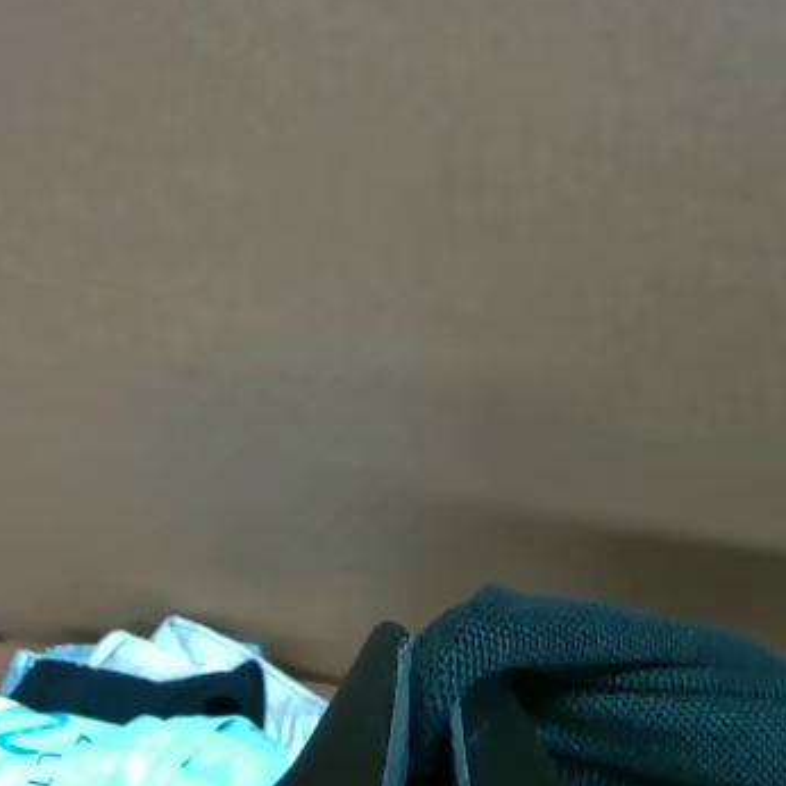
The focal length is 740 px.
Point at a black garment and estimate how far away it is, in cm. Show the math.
Position in the image: (110, 696)
Endpoints: (14, 691), (264, 694)
Apparent size = sqrt((264 - 14)**2 + (694 - 691)**2) = 250 px
Real size ~ 17.0 cm
Depth = focal length * real size / apparent size = 740 * 17.0 / 250 = 50.3 cm
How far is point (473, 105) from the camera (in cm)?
28.3
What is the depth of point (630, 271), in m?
0.326
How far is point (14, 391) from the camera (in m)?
0.435
